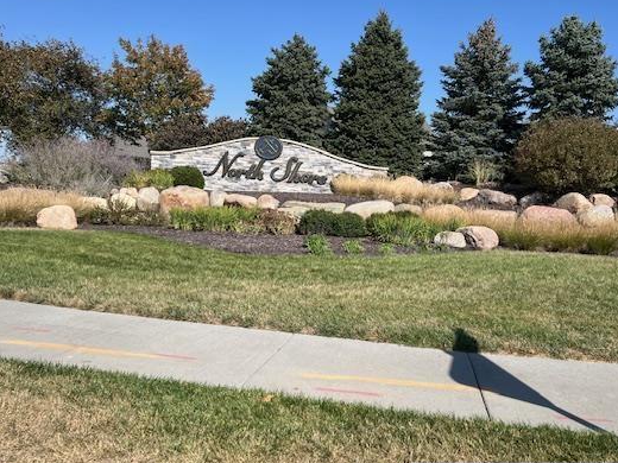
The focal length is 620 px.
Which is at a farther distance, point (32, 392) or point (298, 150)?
point (298, 150)

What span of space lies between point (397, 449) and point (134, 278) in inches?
230

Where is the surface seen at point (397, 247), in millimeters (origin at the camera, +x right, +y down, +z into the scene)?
(1831, 334, 12940)

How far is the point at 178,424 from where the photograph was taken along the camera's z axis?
3710 mm

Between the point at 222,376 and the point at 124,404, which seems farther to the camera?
the point at 222,376

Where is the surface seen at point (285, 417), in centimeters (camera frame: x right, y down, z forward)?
(-15, 116, 387)

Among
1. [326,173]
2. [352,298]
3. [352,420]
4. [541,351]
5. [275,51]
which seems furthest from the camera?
[275,51]

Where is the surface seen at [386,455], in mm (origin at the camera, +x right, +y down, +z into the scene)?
(428, 1232, 3405)

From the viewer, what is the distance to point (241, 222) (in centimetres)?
1512

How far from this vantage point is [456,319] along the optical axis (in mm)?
6584

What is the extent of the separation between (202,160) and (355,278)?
56.5 feet

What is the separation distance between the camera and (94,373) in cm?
462

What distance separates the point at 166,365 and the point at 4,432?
1.58 meters

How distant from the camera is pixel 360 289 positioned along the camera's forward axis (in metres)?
8.14

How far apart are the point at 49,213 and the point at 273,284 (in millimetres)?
8240

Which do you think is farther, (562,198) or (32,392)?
(562,198)

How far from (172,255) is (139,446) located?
749cm

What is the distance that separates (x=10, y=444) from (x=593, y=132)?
21.8 metres

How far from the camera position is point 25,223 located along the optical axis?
14.9 meters

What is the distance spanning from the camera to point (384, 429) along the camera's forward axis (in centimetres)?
373

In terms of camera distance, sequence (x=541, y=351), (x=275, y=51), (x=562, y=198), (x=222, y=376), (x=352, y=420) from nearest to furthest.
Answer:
(x=352, y=420), (x=222, y=376), (x=541, y=351), (x=562, y=198), (x=275, y=51)

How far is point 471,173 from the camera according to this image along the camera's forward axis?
27731mm

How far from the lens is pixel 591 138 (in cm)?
2119
